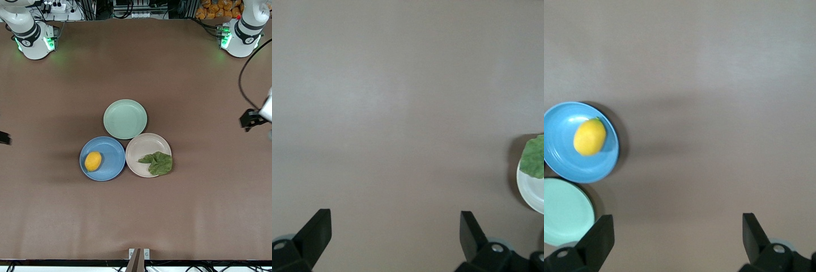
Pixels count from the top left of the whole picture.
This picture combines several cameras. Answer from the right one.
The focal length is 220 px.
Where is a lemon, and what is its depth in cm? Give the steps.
Location: (588, 136)
Endpoints: (574, 148), (604, 128)
Size in pixels = √((604 - 574)² + (148 - 128)²) = 36 px
Real size ≈ 7.6 cm
Distance = focal length × real size / size in pixels = 220 × 7.6 / 36 = 46.4 cm
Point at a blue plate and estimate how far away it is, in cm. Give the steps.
Location: (564, 164)
Endpoints: (547, 111), (609, 173)
Size in pixels = √((609 - 547)² + (173 - 111)²) = 88 px
Real size ≈ 20.6 cm
Distance = focal length × real size / size in pixels = 220 × 20.6 / 88 = 51.5 cm
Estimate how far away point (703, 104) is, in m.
0.498
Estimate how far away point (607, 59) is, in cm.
49.1
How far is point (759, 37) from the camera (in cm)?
45.4
